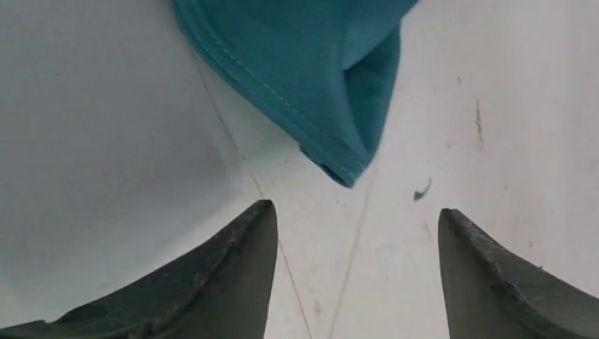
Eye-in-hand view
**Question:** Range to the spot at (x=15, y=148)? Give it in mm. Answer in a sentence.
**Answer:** The range from the camera to the spot at (x=15, y=148) is 126 millimeters.

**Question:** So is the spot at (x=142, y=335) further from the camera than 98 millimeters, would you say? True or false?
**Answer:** False

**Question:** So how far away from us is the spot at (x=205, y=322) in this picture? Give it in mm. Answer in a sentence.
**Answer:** Measured from the camera, the spot at (x=205, y=322) is 86 millimeters away.

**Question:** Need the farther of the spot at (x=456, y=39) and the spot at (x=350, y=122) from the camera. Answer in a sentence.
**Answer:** Comparing the spot at (x=350, y=122) and the spot at (x=456, y=39), the more distant object is the spot at (x=456, y=39).

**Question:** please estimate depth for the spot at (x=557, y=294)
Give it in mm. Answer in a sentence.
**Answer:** From where the picture was taken, the spot at (x=557, y=294) is about 82 millimeters away.

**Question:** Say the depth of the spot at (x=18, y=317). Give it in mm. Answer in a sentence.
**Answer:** From where the picture was taken, the spot at (x=18, y=317) is about 131 millimeters away.

